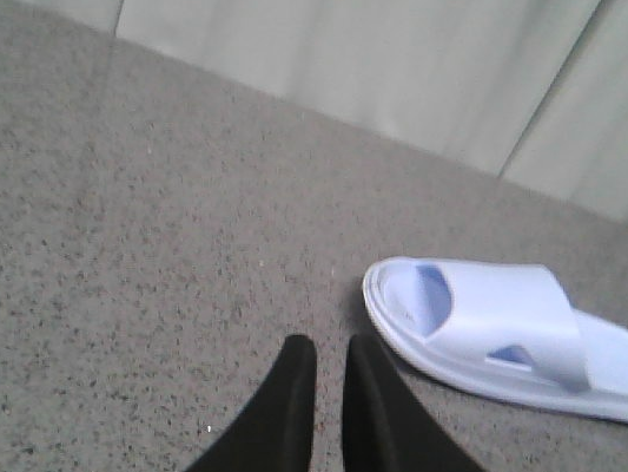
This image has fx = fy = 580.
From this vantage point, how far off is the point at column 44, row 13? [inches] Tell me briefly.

Close to 21.4 in.

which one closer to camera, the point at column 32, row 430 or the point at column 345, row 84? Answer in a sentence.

The point at column 32, row 430 is closer to the camera.

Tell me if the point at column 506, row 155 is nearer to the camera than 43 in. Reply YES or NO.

YES.

